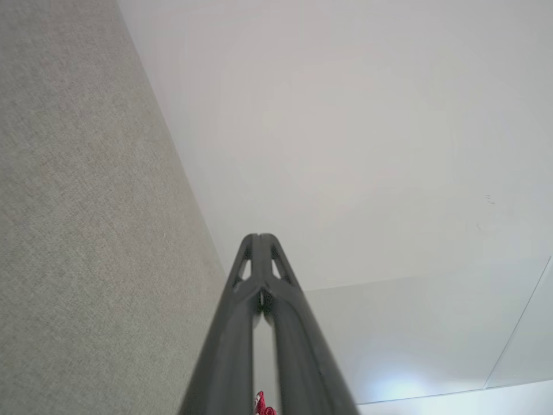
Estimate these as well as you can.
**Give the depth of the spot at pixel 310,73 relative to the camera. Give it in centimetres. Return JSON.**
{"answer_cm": 52.9}

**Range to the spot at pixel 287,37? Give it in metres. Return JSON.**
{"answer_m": 0.493}

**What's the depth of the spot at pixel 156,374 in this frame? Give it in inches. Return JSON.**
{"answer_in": 10.2}

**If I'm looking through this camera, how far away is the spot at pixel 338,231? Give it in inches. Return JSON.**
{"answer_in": 30.3}

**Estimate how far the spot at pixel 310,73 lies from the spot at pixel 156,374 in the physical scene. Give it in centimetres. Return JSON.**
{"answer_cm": 52.2}

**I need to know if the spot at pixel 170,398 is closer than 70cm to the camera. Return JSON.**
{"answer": true}

